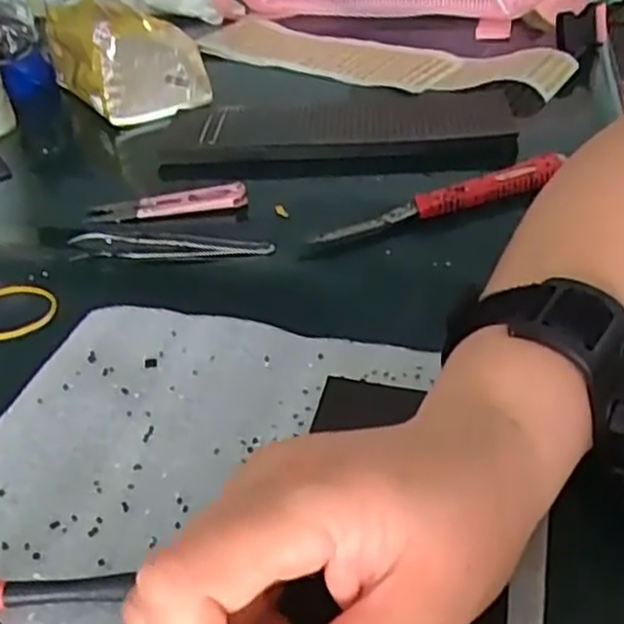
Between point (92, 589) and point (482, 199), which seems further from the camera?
point (482, 199)

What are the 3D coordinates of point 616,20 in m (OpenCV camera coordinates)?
(0.644, -0.615, 1.594)

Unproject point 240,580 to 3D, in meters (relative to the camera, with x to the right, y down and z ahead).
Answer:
(-0.016, 0.061, 0.166)

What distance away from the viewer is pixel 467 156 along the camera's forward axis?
1.695 feet

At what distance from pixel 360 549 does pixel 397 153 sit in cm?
37.7

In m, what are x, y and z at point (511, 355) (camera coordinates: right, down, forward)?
(0.067, 0.015, 0.250)

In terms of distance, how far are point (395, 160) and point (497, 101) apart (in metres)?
0.119

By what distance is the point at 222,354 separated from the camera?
1.142ft

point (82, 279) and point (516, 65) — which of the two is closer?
point (82, 279)

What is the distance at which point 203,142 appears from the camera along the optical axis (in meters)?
0.536

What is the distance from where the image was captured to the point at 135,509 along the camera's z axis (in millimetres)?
279

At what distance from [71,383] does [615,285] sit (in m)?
0.234

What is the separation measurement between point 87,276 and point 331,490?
0.960 ft

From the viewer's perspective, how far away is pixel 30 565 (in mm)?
263

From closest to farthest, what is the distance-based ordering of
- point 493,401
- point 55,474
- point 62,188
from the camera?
point 493,401
point 55,474
point 62,188

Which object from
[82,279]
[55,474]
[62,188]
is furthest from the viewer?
[62,188]

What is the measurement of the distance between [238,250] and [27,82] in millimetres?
362

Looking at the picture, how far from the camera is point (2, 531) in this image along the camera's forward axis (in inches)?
10.70

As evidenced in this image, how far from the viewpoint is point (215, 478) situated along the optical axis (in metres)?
0.289

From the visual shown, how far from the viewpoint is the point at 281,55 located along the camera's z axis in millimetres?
695

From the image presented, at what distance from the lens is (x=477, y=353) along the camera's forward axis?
25.9 cm

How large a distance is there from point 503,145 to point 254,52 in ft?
0.990

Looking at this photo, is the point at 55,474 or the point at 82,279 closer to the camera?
the point at 55,474
